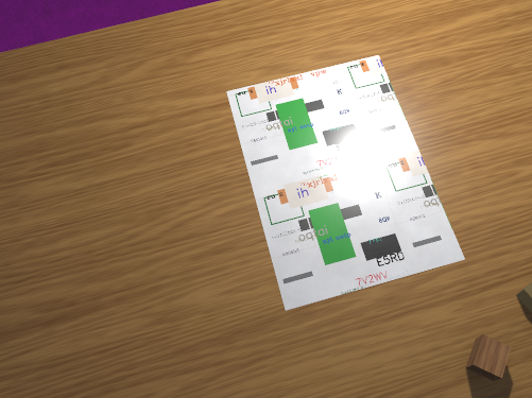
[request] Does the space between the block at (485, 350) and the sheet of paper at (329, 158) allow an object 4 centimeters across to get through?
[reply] Yep
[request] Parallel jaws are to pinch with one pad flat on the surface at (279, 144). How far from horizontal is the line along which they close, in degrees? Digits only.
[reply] 90
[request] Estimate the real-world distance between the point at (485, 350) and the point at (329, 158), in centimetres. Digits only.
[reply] 28
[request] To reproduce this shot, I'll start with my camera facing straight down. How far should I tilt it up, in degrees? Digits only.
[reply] 24
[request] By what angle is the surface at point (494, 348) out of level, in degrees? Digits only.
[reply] 0
